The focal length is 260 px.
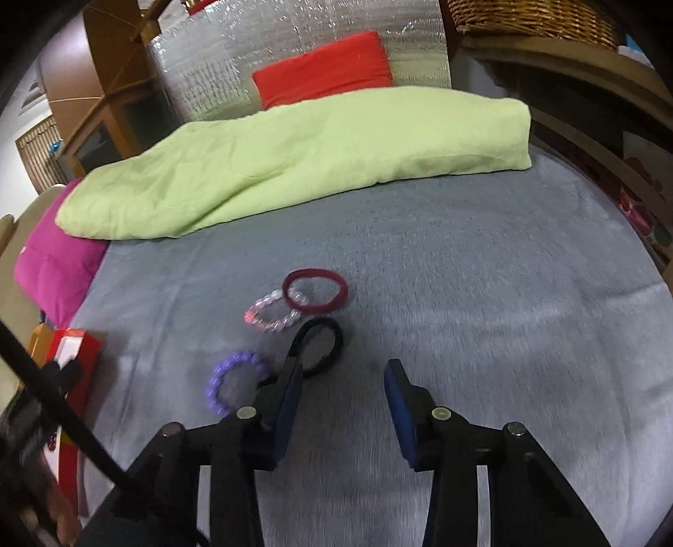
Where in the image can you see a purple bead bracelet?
(233,381)

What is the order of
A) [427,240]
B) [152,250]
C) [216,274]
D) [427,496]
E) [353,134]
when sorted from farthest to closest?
1. [152,250]
2. [353,134]
3. [216,274]
4. [427,240]
5. [427,496]

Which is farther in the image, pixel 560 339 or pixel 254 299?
pixel 254 299

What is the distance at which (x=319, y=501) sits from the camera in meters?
0.112

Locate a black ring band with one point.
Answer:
[328, 341]

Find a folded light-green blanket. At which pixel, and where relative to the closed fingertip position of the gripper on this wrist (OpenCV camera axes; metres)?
[294,160], offset (-0.060, -0.212, 0.168)

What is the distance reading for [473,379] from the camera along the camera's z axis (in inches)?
5.50

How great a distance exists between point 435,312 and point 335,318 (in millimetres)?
72

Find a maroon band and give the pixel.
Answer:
(315,290)

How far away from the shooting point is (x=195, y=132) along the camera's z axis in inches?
17.78

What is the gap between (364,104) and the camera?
28.8 cm

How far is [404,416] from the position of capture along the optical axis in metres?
0.084

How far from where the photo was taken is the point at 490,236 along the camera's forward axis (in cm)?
20.7

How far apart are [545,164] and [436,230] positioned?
0.267m

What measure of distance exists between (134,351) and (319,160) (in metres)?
0.316

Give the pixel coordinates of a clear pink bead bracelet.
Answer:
(271, 315)

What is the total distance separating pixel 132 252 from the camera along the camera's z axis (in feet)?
1.198

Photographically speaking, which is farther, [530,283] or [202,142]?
[202,142]

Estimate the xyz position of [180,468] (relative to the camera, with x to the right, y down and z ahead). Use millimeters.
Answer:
(-47, 51, 53)

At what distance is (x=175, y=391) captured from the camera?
0.177m

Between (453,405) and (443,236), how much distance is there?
0.148 metres

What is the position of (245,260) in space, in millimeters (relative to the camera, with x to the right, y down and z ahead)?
(-100, -38, 257)
